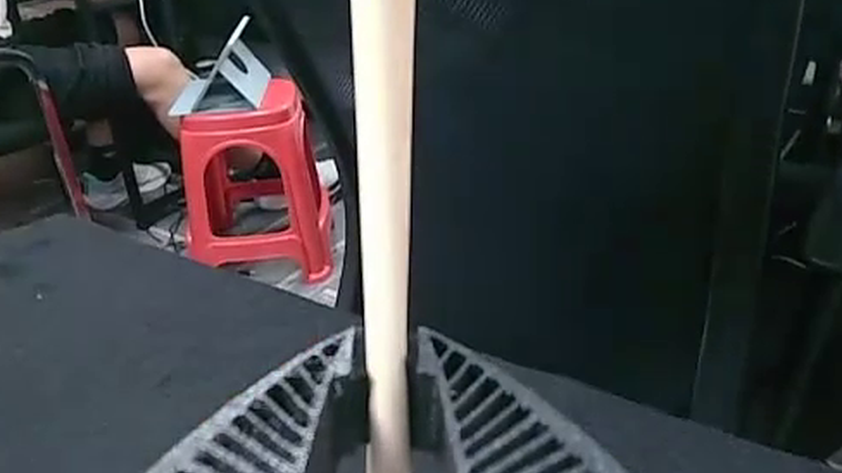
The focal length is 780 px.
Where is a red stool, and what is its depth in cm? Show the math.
Location: (271, 128)
Opposite edges: (185, 188), (317, 178)
Size in pixels = sqrt((317 - 185)**2 + (188 - 178)**2) = 132 px
Real size ~ 27.0 cm
Depth = focal length * real size / size in pixels = 780 * 27.0 / 132 = 159.5 cm
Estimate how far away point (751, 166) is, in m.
0.467
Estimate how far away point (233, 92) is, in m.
1.655
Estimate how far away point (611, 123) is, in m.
0.484
